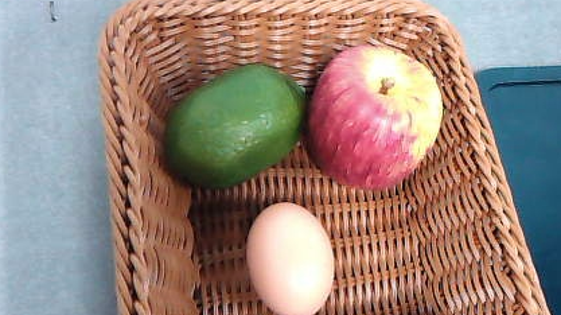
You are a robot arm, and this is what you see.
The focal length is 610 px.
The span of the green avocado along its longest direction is 82 mm.
